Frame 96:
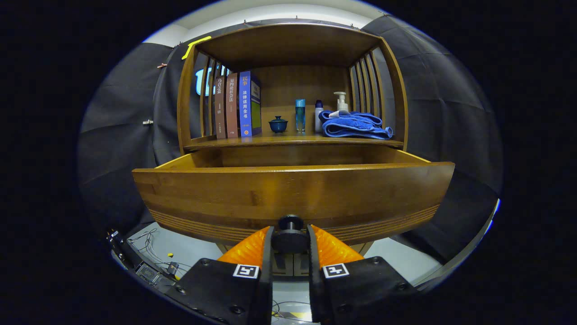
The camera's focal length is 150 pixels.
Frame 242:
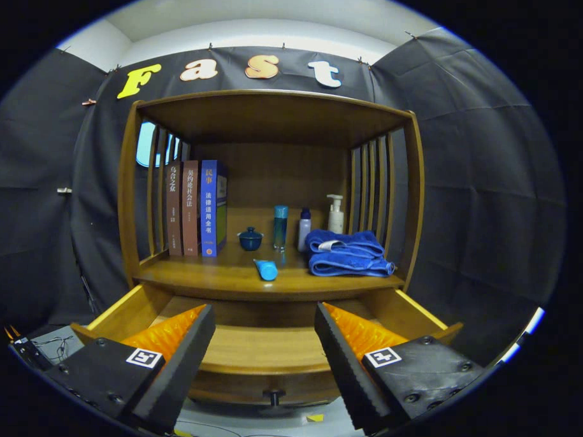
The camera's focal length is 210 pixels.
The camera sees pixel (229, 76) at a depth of 0.901 m.
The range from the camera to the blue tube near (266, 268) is 0.366 m.
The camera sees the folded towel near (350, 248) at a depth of 0.414 m.
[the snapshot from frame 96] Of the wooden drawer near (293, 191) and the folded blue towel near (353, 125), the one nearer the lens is the wooden drawer.
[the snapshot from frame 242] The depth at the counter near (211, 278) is 0.356 m.
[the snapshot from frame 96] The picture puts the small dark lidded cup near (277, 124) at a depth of 0.498 m.
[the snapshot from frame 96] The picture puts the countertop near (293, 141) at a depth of 0.276 m.
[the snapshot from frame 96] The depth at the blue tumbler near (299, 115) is 0.504 m.
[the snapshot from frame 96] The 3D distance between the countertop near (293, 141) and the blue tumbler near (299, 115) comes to 0.278 m.
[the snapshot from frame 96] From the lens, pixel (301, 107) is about 0.483 m away.
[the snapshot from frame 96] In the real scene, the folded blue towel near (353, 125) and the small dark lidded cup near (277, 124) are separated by 0.274 m, point to point.
